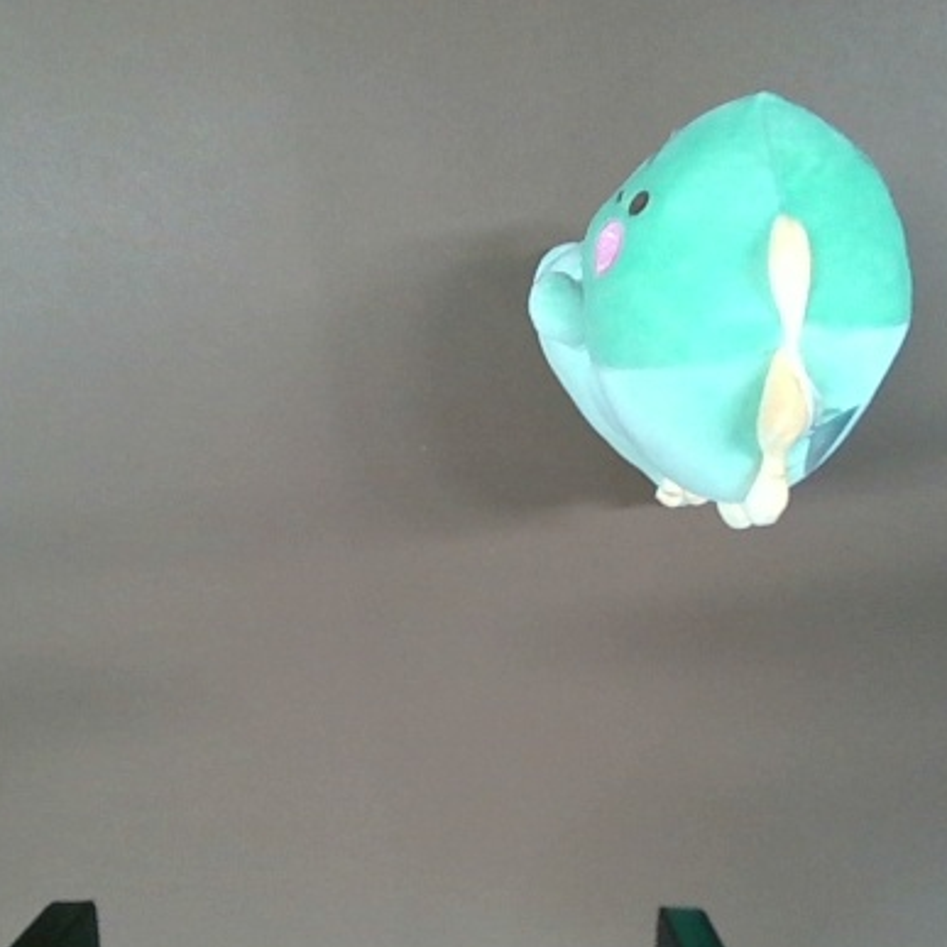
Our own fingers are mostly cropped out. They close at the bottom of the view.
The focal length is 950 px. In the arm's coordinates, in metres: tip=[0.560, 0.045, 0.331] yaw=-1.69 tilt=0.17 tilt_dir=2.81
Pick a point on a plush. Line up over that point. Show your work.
Plush: pixel (723, 324)
Going straight down, the gripper lands at: (444, 520)
Error right in the image ≈ 0.089 m
Error up in the image ≈ 0.098 m
Image right, in the arm's axes = (cos(yaw), sin(yaw)) = (cos(-1.69), sin(-1.69)) = (-0.119, -0.993)
Image up, in the arm's axes = (-sin(yaw), cos(yaw)) = (0.993, -0.119)
Move = error right × image right + error up × image up = 0.089 × (-0.119, -0.993) + 0.098 × (0.993, -0.119) = (0.087, -0.100) m
Goal = tip + move = (0.560, 0.045) + (0.087, -0.100) = (0.647, -0.055) m
Distance to move = √(0.087² + (-0.100)²) = 0.133 m
Lined up before moving (within 0.02 m)? 0.133 ≥ 0.02, so no
